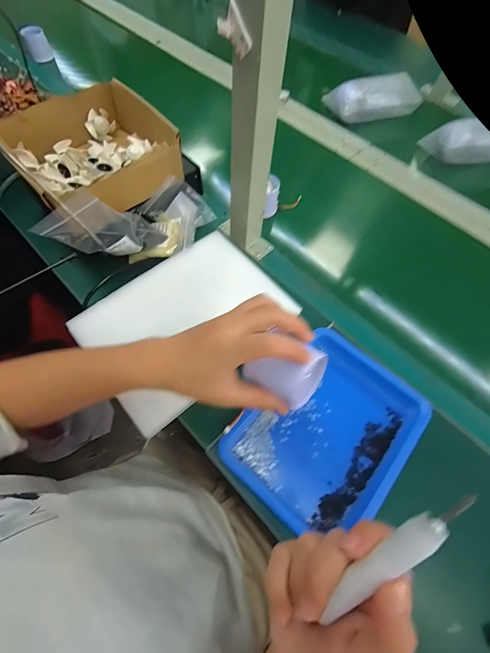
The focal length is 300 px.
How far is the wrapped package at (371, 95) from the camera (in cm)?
70.2
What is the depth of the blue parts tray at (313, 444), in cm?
36.5
